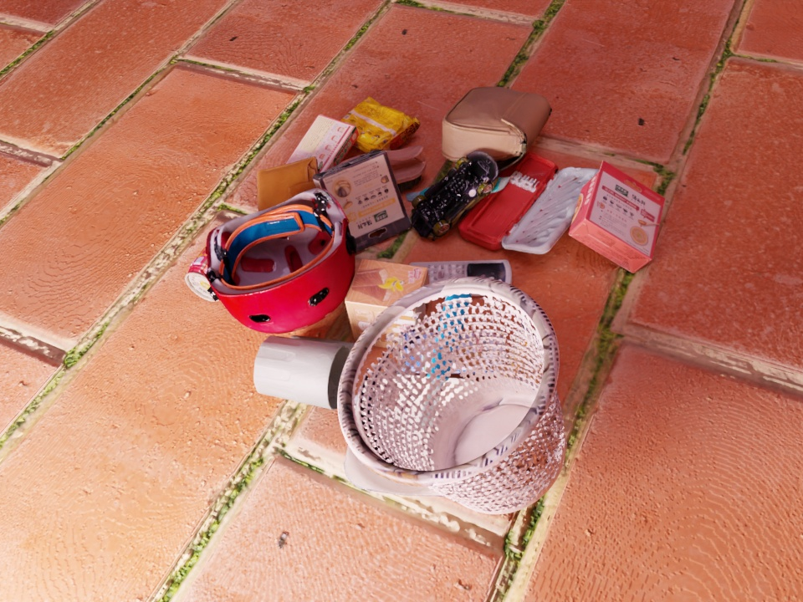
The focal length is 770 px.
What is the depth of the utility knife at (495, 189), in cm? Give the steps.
Opposite edges: (406, 197), (508, 182)
Real size parallel to the image plane ≈ 15.9 cm
Size in pixels = √((508 - 406)² + (197 - 182)²) = 103 px
Distance = focal length · real size / size in pixels = 770 · 15.9 / 103 = 118.9 cm
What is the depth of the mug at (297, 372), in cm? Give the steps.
Opposite edges: (255, 356), (340, 375)
Real size parallel to the image plane ≈ 11.4 cm
Size in pixels = √((340 - 255)² + (375 - 356)²) = 87 px
Distance = focal length · real size / size in pixels = 770 · 11.4 / 87 = 100.9 cm
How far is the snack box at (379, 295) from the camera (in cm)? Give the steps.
Opposite edges: (350, 328), (426, 268)
Real size parallel to the image plane ≈ 13.0 cm
Size in pixels = √((426 - 350)² + (328 - 268)²) = 97 px
Distance = focal length · real size / size in pixels = 770 · 13.0 / 97 = 103.2 cm
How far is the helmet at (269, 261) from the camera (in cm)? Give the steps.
Opposite edges: (186, 282), (347, 219)
Real size parallel to the image plane ≈ 23.4 cm
Size in pixels = √((347 - 186)² + (282 - 219)²) = 173 px
Distance = focal length · real size / size in pixels = 770 · 23.4 / 173 = 104.2 cm
